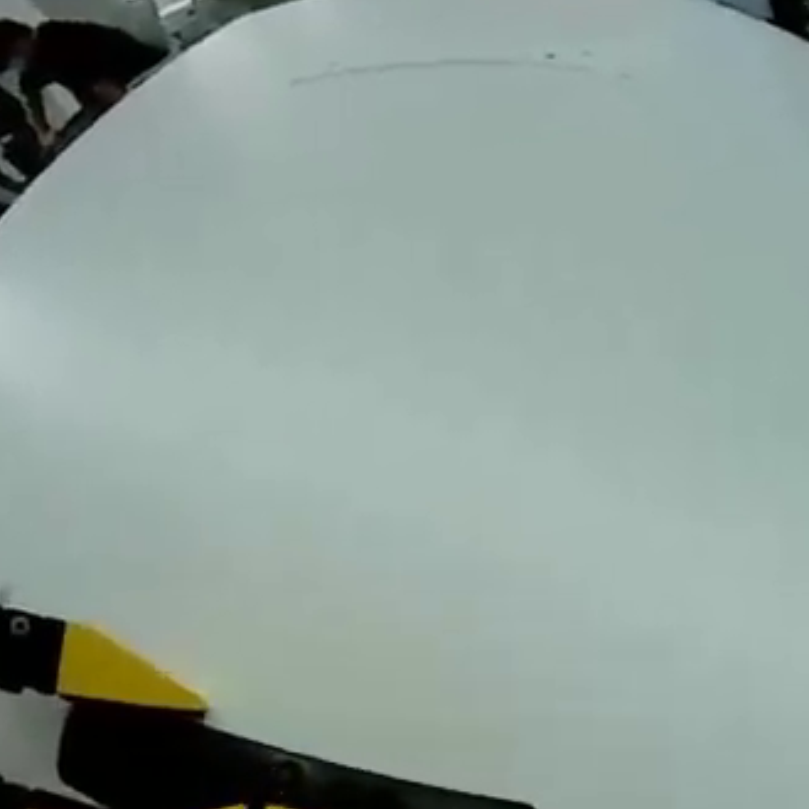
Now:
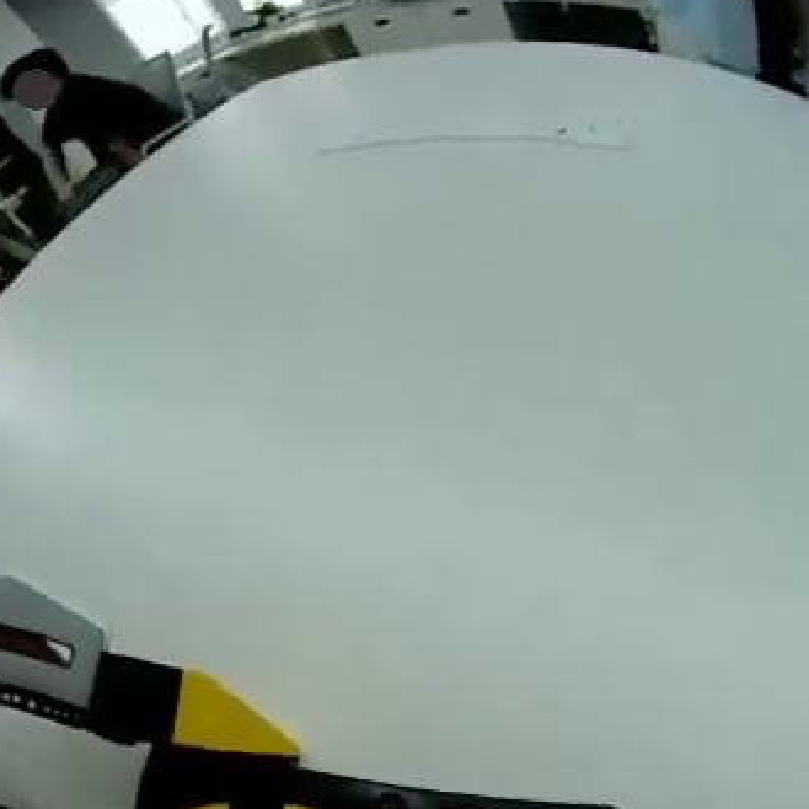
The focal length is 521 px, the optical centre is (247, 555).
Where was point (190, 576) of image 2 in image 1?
[122, 529]
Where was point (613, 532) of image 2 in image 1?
[557, 486]
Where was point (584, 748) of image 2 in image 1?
[504, 727]
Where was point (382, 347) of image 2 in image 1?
[322, 284]
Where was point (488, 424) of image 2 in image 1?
[425, 363]
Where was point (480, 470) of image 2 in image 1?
[412, 414]
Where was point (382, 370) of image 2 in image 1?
[319, 307]
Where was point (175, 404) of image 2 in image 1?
[120, 352]
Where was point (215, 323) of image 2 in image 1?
[163, 266]
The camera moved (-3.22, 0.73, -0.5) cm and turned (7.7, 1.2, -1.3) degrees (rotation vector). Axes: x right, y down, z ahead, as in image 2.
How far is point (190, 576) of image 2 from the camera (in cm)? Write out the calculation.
Match in image 1: (122, 529)
Lens distortion: small
Corrected for the turn = (122, 529) rotated by (-7.7, -1.2, 1.3) degrees = (110, 596)
Disparity in x = 110 - 190 = -80 px
Pixels from centre = 110 - 247 = -137 px
Depth = (focal length · move right - pixels from centre · move ahead) / disparity = (521 · (-3.22) - (-137) · (-0.5)) / (-80) = (-1677.62 - 68.5) / (-80) = -1746.12 / (-80) = 21.8 cm
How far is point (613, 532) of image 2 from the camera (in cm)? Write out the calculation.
Match in image 1: (557, 486)
Lens distortion: too large to triangulate
Depth by eye ≈ 14.1 cm
